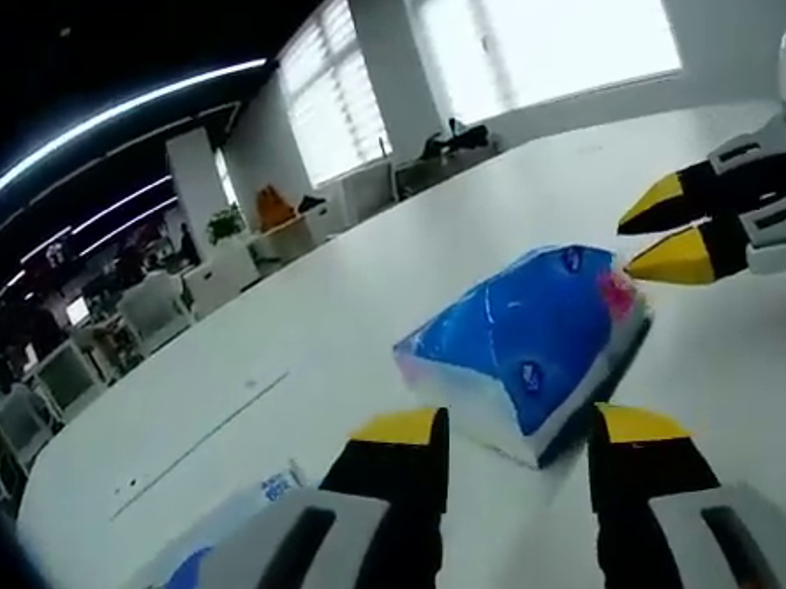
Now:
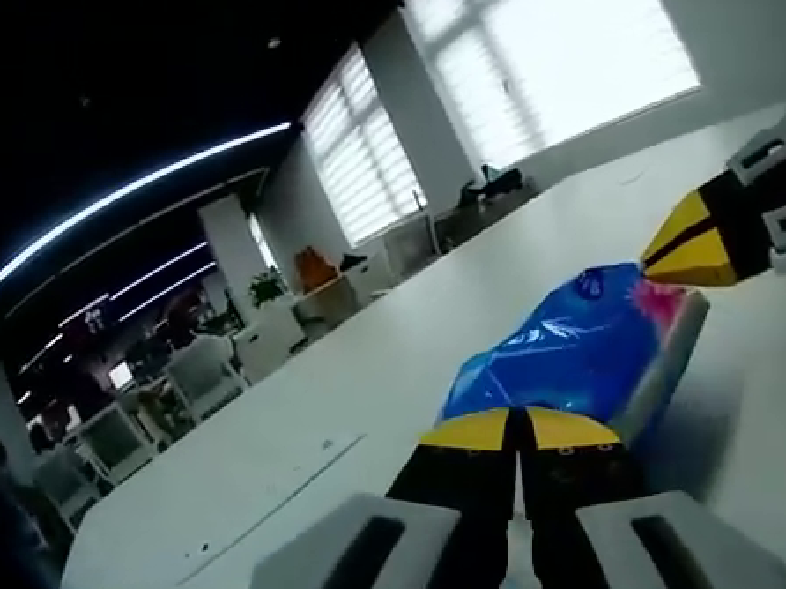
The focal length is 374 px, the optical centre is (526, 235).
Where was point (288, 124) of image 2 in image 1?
[263, 60]
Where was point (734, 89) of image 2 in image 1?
[712, 76]
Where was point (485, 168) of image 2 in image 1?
[453, 121]
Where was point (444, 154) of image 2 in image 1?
[415, 103]
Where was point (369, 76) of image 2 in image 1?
[350, 19]
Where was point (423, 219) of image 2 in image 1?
[386, 166]
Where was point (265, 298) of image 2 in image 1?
[222, 236]
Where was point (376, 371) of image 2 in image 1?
[314, 314]
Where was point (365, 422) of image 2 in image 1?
[296, 365]
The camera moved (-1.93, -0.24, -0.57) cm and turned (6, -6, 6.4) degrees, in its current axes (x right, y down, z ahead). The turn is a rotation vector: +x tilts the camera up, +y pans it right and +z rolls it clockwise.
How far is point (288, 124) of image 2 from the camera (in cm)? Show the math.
Match in image 1: (263, 60)
Lens distortion: too large to triangulate
Depth ≈ 399.5 cm
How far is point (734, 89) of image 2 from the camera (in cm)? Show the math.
Match in image 1: (712, 76)
Lens distortion: too large to triangulate
Depth ≈ 171.3 cm
